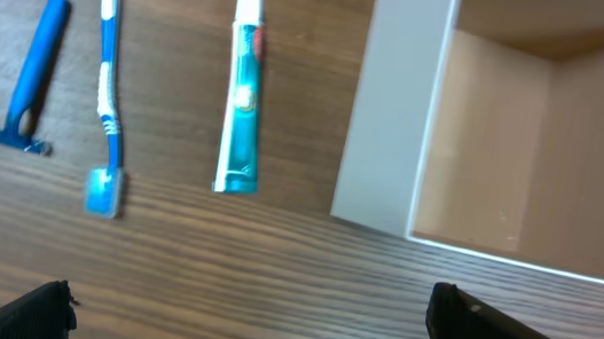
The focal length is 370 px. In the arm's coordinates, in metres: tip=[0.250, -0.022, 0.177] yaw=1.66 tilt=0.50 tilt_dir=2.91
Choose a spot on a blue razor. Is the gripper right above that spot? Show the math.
Blue razor: pixel (53, 20)
Where the gripper would land: (206, 217)
Error right in the picture ≈ -0.108 m
Error up in the picture ≈ 0.138 m
Picture right, in the arm's axes = (cos(yaw), sin(yaw)) = (cos(1.66), sin(1.66)) = (-0.089, 0.996)
Picture up, in the arm's axes = (-sin(yaw), cos(yaw)) = (-0.996, -0.089)
Move = error right × picture right + error up × picture up = -0.108 × (-0.089, 0.996) + 0.138 × (-0.996, -0.089) = (-0.128, -0.120) m
Target = tip + move = (0.250, -0.022) + (-0.128, -0.120) = (0.122, -0.142) m
Length of the move = √((-0.128)² + (-0.120)²) = 0.175 m
Lined up (within 0.02 m)? 0.175 ≥ 0.02, so no
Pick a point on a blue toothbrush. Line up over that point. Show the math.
Blue toothbrush: pixel (104, 181)
Where the gripper would land: (206, 217)
Error right in the picture ≈ -0.072 m
Error up in the picture ≈ 0.028 m
Picture right, in the arm's axes = (cos(yaw), sin(yaw)) = (cos(1.66), sin(1.66)) = (-0.089, 0.996)
Picture up, in the arm's axes = (-sin(yaw), cos(yaw)) = (-0.996, -0.089)
Move = error right × picture right + error up × picture up = -0.072 × (-0.089, 0.996) + 0.028 × (-0.996, -0.089) = (-0.021, -0.074) m
Target = tip + move = (0.250, -0.022) + (-0.021, -0.074) = (0.229, -0.096) m
Length of the move = √((-0.021)² + (-0.074)²) = 0.077 m
Already lined up (within 0.02 m)? 0.077 ≥ 0.02, so no
